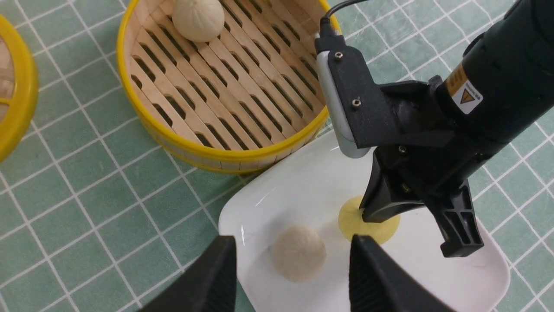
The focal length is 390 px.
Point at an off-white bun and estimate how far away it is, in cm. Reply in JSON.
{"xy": [299, 254], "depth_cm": 35.7}
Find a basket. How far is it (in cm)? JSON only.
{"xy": [226, 96], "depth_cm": 41.0}
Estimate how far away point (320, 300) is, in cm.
38.6
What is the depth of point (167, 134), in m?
0.352
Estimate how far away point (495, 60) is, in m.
0.202
